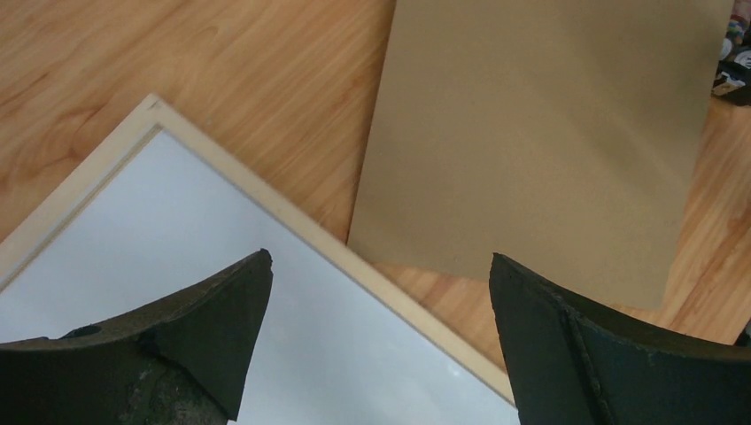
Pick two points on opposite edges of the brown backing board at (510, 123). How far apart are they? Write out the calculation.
Actual size ≈ 30.1 cm
Opposite edges: (377, 100), (695, 156)
Size in pixels = √((695 − 377)² + (156 − 100)²) = 323 px
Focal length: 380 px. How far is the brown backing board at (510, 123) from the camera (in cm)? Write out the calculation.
Depth = focal length × actual size ÷ size in pixels = 380 × 30.1 ÷ 323 = 35.4 cm
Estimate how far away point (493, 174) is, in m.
0.337
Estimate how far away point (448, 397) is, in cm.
32.4
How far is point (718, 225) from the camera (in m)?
0.388
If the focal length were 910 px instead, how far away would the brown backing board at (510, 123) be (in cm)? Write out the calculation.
Depth = focal length × actual size ÷ size in pixels = 910 × 30.1 ÷ 323 = 84.8 cm
